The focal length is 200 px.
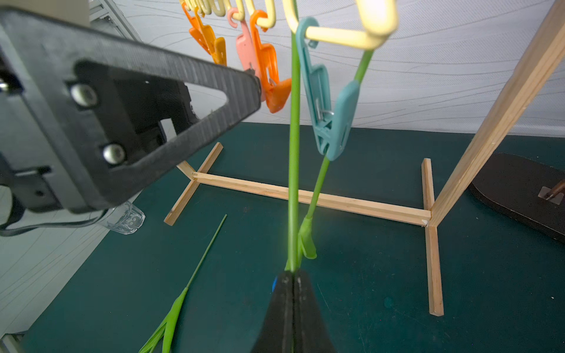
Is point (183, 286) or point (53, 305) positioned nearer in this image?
point (183, 286)

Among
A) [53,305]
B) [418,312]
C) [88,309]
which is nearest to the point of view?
[418,312]

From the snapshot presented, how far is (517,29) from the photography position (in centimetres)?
32.3

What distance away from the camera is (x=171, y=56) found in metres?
0.085

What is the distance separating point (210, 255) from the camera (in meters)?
0.457

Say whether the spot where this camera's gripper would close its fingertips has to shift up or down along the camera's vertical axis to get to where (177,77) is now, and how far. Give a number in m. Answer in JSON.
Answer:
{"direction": "up", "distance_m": 0.090}

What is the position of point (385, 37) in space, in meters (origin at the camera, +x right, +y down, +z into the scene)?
(0.031, -0.040, 0.063)

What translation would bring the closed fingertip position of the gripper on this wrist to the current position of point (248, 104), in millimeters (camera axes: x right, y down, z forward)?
(-26, -84, 11)

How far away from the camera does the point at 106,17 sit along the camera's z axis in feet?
1.861

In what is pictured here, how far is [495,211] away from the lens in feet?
1.186

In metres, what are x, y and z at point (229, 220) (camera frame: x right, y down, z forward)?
(-0.147, 0.114, 0.502)

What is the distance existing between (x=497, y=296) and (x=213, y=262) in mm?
503

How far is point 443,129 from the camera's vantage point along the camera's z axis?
0.488 meters

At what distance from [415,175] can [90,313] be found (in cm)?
79.2

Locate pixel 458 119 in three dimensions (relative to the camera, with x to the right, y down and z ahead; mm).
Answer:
(394, -113, 458)

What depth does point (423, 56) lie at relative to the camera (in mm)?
404

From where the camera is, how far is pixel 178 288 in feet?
1.412

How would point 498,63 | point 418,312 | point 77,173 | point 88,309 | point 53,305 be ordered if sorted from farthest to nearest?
point 53,305
point 88,309
point 498,63
point 418,312
point 77,173

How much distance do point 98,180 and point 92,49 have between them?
49 millimetres

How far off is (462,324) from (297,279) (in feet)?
1.184

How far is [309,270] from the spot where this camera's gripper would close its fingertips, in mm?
320

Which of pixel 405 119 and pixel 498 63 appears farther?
pixel 405 119

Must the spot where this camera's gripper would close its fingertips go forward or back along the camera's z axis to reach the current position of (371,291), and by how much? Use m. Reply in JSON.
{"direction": "forward", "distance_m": 0.245}

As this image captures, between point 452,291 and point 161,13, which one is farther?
point 161,13

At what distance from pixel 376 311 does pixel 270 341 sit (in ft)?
1.127

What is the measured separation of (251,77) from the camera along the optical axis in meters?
0.102

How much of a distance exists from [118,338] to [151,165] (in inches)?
20.48
